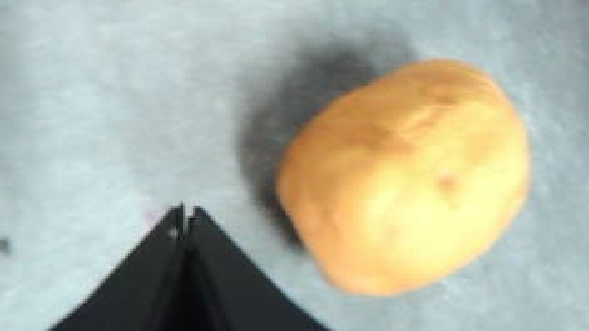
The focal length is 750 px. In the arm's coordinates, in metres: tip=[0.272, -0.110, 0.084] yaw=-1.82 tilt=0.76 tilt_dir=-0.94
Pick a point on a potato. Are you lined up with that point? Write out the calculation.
Potato: at (405, 173)
Spot straight below the gripper: (34, 235)
Error right in the image ≈ 0.086 m
Error up in the image ≈ 0.016 m
Image right, in the arm's axes = (cos(yaw), sin(yaw)) = (cos(-1.82), sin(-1.82)) = (-0.247, -0.969)
Image up, in the arm's axes = (-sin(yaw), cos(yaw)) = (0.969, -0.247)
Move = error right × image right + error up × image up = 0.086 × (-0.247, -0.969) + 0.016 × (0.969, -0.247) = (-0.006, -0.087) m
Goal = tip + move = (0.272, -0.110) + (-0.006, -0.087) = (0.266, -0.197) m
Distance to move = √((-0.006)² + (-0.087)²) = 0.087 m
Lined up (within 0.02 m)? 0.087 ≥ 0.02, so no
